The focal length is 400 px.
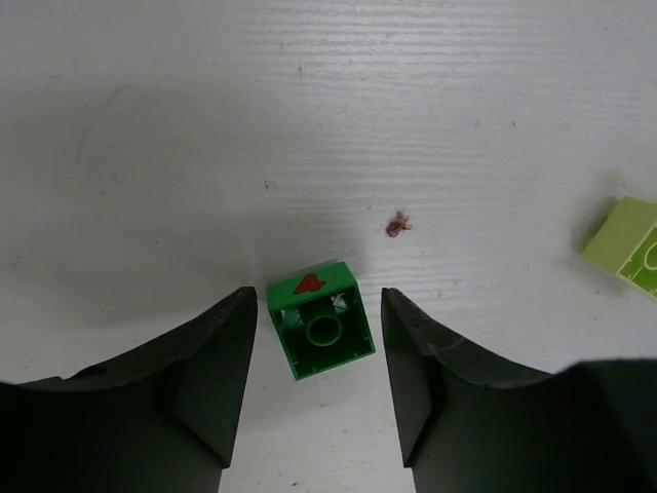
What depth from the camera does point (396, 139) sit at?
0.15m

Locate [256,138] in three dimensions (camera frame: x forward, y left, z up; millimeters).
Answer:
(136, 25, 39)

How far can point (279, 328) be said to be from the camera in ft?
0.45

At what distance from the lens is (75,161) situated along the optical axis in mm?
127

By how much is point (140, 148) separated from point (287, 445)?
142mm

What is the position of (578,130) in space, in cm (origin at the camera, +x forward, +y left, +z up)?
(15.9, -9.9, 4.8)

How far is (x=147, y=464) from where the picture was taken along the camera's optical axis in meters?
0.07

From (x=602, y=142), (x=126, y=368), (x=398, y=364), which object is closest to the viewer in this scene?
(x=126, y=368)

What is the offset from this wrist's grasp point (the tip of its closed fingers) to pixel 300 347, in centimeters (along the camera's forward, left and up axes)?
(0.1, 0.6, -1.9)

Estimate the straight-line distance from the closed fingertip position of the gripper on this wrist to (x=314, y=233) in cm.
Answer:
2.3

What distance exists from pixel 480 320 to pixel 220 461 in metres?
0.13

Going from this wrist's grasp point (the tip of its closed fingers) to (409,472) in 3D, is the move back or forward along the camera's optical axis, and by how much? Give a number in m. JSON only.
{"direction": "back", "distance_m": 0.049}

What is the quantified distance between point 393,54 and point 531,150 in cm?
6.8

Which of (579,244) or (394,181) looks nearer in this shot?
(394,181)

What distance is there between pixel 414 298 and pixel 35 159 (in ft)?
0.47

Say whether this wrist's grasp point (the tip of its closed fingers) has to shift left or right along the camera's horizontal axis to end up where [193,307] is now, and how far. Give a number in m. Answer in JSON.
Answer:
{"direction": "left", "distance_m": 0.047}

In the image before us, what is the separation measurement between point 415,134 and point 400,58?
26 mm

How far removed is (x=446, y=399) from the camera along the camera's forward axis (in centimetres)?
6.6

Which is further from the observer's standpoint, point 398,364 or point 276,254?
point 276,254

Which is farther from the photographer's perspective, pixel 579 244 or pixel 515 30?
pixel 579 244

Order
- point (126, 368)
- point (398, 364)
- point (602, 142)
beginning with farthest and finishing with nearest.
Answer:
1. point (602, 142)
2. point (398, 364)
3. point (126, 368)

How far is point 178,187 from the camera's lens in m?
0.14

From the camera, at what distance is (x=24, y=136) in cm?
12.2

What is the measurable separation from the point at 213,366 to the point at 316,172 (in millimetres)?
76

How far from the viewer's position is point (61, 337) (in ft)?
0.48

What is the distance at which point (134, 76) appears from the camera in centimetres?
12.2

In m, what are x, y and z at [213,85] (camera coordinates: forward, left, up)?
(0.128, 0.038, 0.053)
